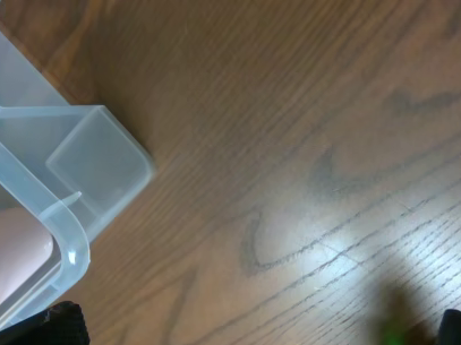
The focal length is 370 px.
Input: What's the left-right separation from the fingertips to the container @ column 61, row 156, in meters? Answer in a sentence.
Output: To be in line with the container @ column 61, row 156, the fingertips should slide 0.162 meters to the left.
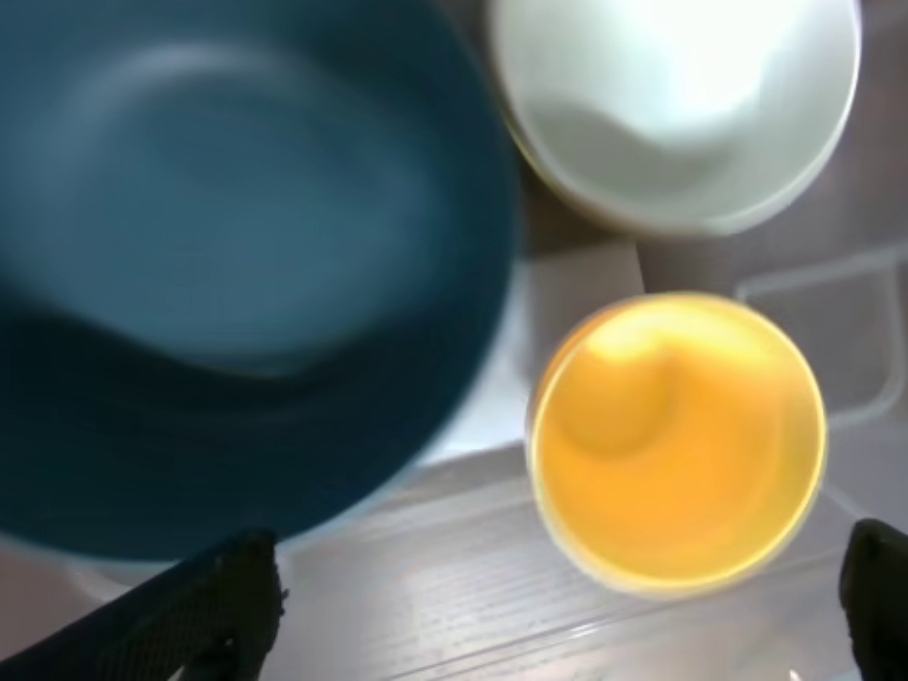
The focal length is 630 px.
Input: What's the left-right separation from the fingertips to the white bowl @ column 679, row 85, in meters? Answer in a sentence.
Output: To be in line with the white bowl @ column 679, row 85, the fingertips should slide 0.051 meters to the right.
